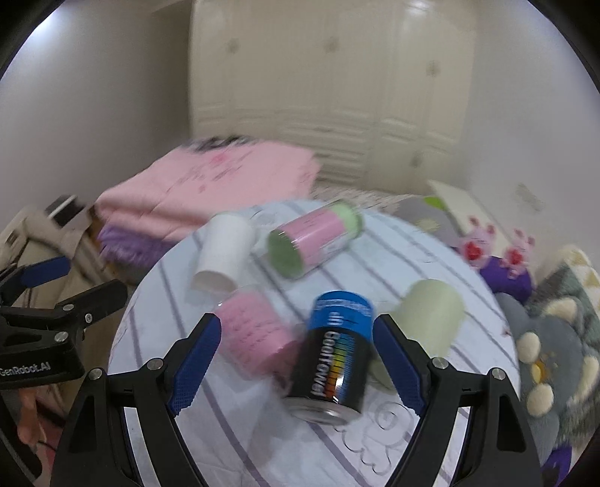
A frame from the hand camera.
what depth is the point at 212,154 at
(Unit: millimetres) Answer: ~1125 millimetres
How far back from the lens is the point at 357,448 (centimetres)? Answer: ~14.5 centimetres
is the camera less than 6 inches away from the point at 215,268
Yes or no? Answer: No
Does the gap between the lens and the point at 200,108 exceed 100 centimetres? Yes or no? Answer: Yes
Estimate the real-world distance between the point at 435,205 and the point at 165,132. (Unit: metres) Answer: ~3.296 metres
